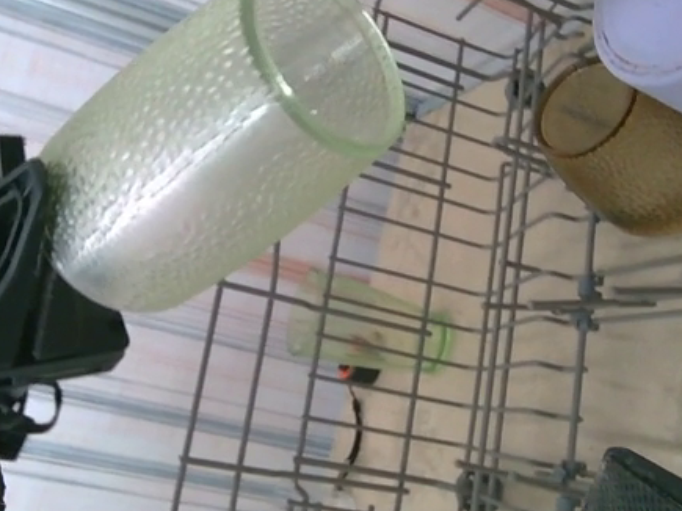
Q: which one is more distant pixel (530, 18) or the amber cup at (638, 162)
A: pixel (530, 18)
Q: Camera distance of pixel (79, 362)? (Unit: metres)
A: 0.249 m
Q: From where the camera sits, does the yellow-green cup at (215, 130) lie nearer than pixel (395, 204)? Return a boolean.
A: true
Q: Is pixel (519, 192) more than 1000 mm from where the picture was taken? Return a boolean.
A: false
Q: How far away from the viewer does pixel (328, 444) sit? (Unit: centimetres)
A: 84.4 cm
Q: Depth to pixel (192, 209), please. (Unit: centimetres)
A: 17.2 cm
